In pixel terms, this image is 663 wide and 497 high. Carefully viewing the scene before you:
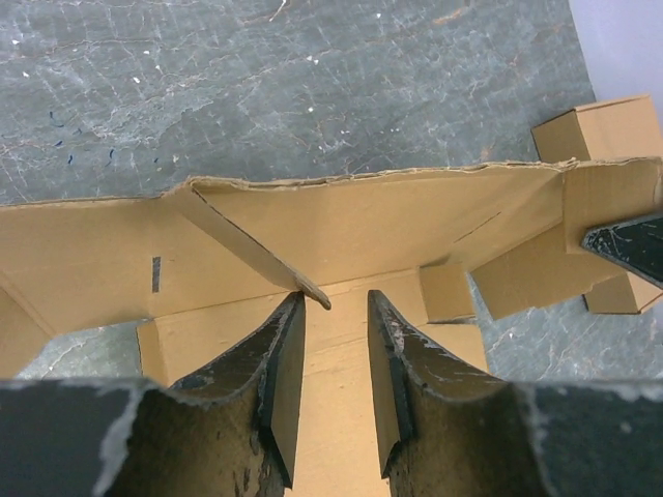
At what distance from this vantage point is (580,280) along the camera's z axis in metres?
0.296

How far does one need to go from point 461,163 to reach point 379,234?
24.3cm

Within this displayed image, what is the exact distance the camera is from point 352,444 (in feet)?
1.213

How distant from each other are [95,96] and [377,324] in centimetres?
31.0

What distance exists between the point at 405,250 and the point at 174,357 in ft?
0.654

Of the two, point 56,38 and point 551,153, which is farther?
point 551,153

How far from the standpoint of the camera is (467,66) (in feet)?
1.628

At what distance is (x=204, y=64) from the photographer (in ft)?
1.145

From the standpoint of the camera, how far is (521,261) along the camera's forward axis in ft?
1.156

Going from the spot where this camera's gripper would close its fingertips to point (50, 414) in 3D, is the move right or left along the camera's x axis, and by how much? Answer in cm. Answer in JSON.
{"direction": "left", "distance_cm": 2.1}

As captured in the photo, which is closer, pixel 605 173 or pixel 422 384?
pixel 422 384

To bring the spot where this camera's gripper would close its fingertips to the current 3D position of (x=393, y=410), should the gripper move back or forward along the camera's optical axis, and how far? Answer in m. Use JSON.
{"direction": "back", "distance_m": 0.071}

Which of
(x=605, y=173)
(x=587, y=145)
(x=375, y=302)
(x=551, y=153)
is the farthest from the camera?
(x=551, y=153)

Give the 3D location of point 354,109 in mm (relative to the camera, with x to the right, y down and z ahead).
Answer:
(17, -142, 413)

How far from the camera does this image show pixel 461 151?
1.552 feet

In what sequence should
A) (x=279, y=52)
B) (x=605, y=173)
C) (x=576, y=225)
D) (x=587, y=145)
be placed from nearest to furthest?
(x=605, y=173) → (x=576, y=225) → (x=279, y=52) → (x=587, y=145)

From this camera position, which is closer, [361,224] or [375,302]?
[375,302]

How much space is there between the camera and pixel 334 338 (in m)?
0.369

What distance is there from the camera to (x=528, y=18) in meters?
0.565

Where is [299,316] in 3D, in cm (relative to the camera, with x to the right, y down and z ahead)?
(-1.2, 2.1, 12.6)

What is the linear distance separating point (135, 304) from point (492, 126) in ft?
1.462

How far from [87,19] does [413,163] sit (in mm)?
317

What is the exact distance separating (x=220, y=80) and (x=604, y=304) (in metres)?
0.527

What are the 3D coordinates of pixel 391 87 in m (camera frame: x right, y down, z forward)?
(0.058, -0.174, 0.438)

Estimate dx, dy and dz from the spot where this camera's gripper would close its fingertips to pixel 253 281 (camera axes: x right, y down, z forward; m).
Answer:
(-0.060, 0.005, 0.147)

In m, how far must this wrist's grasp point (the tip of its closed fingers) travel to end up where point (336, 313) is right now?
0.228

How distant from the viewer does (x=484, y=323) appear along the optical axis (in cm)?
45.6
